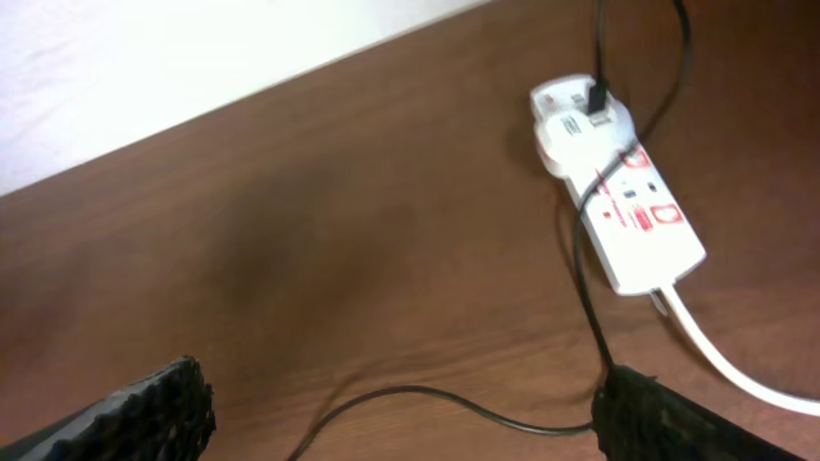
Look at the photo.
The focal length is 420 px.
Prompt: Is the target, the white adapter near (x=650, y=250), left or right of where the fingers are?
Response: Right for the white adapter near (x=650, y=250).

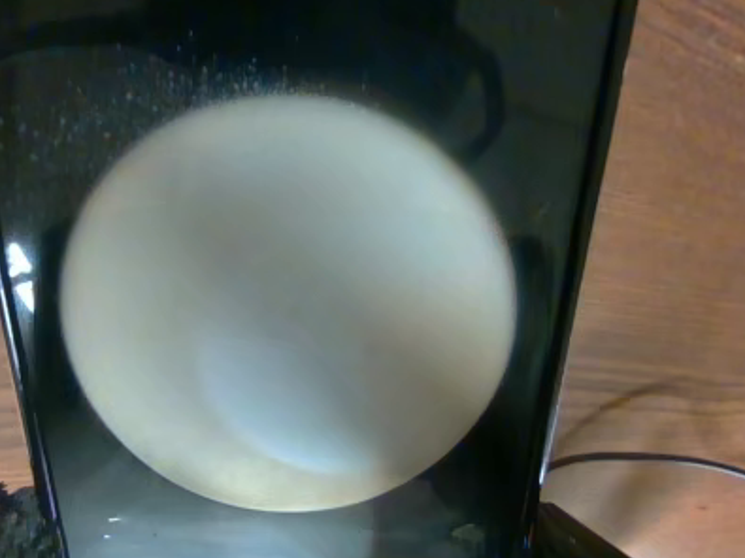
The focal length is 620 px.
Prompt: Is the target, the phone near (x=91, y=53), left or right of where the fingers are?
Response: Left for the phone.

